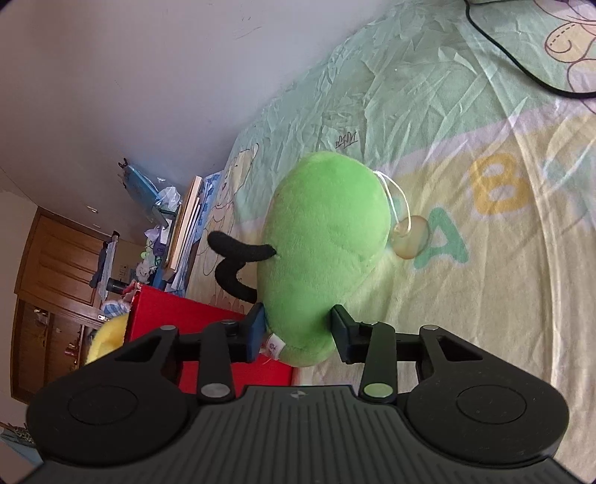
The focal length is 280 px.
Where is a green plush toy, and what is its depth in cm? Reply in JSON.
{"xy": [326, 232], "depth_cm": 12.9}
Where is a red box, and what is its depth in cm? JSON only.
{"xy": [154, 308], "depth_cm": 15.2}
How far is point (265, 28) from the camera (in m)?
0.353
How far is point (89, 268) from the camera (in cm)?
208.3
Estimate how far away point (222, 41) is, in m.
0.382
